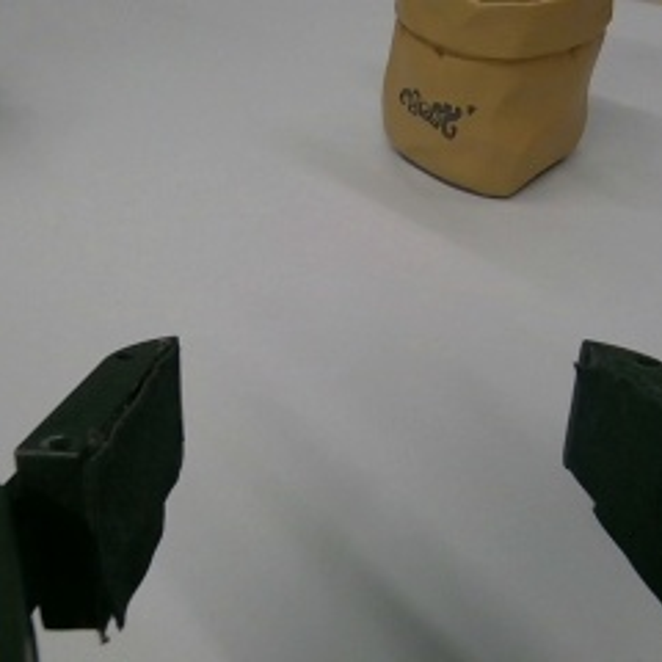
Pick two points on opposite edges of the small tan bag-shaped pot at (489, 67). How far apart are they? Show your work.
Physical span ≈ 7.8 cm
Edges: (384, 97), (586, 97)
Span in the image = 586 - 384 = 202 px
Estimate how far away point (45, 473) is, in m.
0.066
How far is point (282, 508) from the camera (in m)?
0.166
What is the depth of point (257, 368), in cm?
20.0
